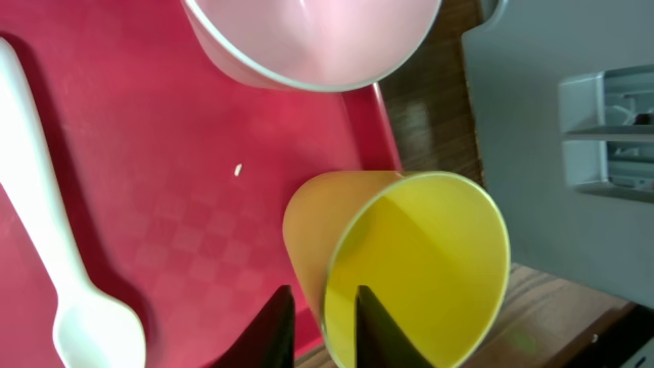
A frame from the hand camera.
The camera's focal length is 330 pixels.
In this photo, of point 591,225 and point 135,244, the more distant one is point 591,225.
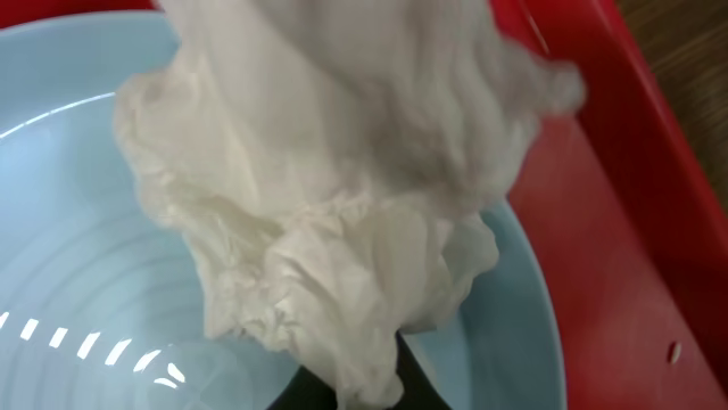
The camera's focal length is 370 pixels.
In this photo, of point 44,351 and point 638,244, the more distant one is point 638,244.
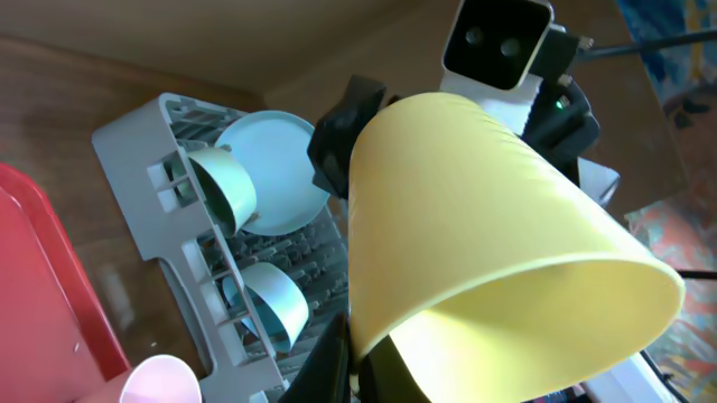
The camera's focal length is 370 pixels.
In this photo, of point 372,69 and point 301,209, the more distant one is point 372,69.
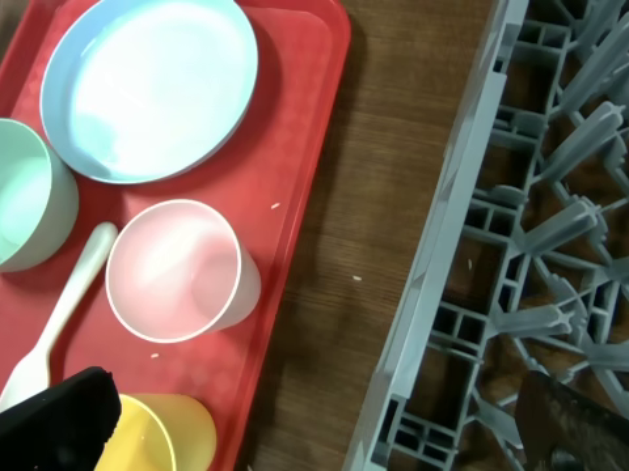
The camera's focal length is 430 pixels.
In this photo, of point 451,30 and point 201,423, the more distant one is point 451,30.
